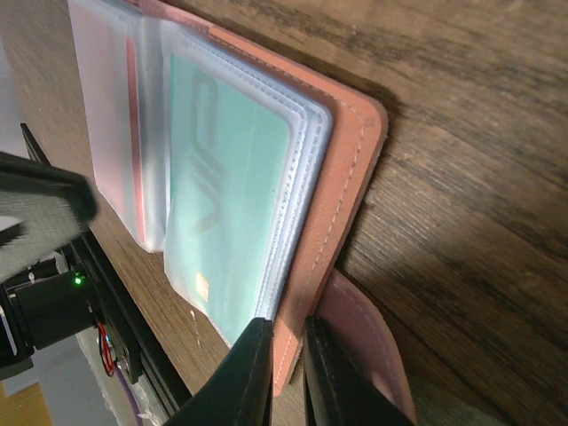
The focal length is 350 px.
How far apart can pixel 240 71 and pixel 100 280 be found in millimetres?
321

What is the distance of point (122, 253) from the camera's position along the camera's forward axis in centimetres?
24.9

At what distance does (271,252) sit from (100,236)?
0.253 meters

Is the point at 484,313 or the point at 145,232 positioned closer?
the point at 484,313

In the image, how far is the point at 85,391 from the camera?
2931 mm

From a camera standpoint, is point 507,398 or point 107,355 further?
point 107,355

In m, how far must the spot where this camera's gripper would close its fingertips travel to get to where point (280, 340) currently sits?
0.009

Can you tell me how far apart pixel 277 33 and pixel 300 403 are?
0.377ft

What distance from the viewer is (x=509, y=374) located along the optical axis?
61 mm

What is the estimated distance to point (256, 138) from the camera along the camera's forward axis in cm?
8.2

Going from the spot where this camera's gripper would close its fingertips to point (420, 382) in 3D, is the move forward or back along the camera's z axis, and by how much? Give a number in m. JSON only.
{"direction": "back", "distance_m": 0.019}

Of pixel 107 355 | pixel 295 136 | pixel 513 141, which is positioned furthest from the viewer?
pixel 107 355

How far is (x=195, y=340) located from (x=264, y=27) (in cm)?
15.8

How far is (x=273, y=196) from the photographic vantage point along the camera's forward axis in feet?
0.272

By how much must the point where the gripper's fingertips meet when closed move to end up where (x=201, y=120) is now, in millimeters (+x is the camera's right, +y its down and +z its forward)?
(-24, -61, 3)

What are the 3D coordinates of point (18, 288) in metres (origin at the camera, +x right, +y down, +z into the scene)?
(-0.249, 0.072, 0.323)

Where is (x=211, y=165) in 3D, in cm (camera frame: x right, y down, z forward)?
(-2.1, -1.4, 10.1)

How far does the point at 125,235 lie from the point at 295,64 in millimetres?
194

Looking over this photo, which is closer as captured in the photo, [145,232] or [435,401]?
[435,401]

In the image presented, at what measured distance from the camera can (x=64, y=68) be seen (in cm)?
22.3

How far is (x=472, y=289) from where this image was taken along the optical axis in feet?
0.201

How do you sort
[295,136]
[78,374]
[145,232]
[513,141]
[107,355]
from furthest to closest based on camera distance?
1. [78,374]
2. [107,355]
3. [145,232]
4. [295,136]
5. [513,141]

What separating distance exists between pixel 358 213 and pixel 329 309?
2.7 cm

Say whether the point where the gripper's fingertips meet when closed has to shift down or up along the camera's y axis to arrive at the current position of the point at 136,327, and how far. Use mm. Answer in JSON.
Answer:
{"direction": "down", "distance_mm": 63}

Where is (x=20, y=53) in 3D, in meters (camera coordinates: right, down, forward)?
(-0.248, -0.151, 0.325)

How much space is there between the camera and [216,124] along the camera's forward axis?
9.4cm

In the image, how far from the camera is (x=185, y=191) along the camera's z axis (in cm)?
11.8
